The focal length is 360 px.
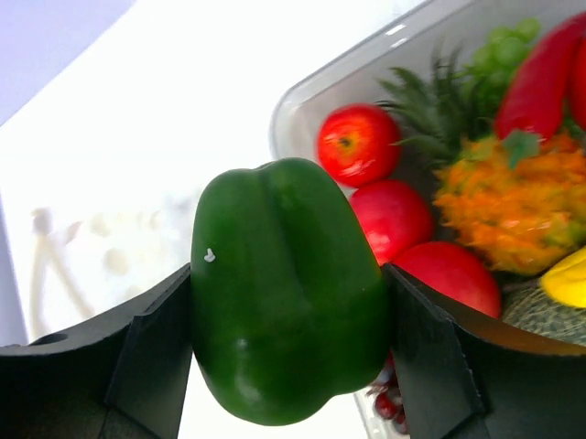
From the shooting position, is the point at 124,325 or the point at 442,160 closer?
the point at 124,325

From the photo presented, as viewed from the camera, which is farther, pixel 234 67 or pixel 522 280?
pixel 234 67

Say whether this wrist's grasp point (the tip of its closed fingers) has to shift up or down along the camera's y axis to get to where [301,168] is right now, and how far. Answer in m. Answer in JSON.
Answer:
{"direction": "up", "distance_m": 0.039}

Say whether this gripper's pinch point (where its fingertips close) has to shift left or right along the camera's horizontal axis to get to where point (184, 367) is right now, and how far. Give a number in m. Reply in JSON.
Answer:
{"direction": "left", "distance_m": 0.035}

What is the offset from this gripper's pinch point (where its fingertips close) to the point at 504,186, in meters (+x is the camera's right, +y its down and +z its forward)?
(0.132, -0.043, 0.075)

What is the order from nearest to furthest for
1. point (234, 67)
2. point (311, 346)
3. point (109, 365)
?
point (109, 365) → point (311, 346) → point (234, 67)

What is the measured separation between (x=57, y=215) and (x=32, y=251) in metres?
0.13

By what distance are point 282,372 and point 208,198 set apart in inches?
2.44

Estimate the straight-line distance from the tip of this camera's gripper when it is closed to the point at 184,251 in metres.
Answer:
0.39

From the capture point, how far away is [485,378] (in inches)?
2.61

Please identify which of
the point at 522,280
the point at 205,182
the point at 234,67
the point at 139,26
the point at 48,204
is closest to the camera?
the point at 522,280

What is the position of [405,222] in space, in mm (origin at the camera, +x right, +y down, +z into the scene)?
(86, -1, 284)

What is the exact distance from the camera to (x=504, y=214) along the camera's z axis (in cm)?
22.4

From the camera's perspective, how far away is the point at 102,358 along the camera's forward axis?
68 mm

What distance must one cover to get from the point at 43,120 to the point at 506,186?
778 mm

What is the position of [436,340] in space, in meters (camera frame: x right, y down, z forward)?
(0.035, 0.029, 0.089)

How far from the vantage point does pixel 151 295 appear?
10.5 cm

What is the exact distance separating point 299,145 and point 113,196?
396 millimetres

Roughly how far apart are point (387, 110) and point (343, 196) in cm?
20.4

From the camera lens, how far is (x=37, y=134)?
68.6cm

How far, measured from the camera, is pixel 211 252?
0.373ft

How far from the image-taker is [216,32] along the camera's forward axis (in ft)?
1.50

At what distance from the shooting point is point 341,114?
1.021ft

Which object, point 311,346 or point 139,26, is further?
point 139,26

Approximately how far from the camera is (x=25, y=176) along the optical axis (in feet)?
2.36

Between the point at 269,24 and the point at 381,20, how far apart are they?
136mm

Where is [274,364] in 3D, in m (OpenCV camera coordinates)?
(-0.006, 0.040, 0.101)
